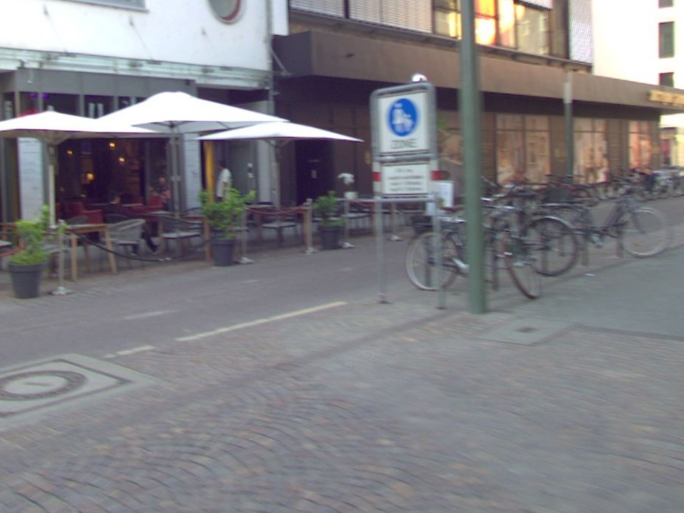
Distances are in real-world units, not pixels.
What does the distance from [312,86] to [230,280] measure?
9.98 meters

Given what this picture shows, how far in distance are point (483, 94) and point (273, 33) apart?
11984 mm

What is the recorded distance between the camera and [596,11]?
34.0 meters

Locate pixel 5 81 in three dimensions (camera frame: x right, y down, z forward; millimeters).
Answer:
(-6172, -3109, 12730)

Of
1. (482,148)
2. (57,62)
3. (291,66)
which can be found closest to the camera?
(482,148)

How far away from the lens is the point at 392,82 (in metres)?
20.1

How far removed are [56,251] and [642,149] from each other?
35378 mm

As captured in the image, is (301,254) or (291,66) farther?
(291,66)

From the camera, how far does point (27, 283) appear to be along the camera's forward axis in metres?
8.75

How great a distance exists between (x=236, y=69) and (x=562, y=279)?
10.1 m

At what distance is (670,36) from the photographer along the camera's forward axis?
64587 mm

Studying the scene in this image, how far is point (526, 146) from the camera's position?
29129 millimetres

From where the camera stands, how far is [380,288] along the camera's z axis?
938 centimetres

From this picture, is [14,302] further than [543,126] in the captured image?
No

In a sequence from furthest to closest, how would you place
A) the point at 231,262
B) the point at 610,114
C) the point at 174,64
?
the point at 610,114
the point at 174,64
the point at 231,262

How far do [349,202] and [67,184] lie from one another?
273 inches

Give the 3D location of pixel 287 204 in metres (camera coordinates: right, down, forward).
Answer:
(-1.18, -1.08, 15.95)

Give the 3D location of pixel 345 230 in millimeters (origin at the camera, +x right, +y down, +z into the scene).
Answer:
(39, -474, 14046)

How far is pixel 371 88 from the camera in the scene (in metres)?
21.0

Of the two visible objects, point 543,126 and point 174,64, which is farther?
point 543,126

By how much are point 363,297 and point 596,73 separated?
95.0ft

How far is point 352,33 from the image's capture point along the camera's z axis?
20.8m

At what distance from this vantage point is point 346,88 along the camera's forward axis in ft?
67.1
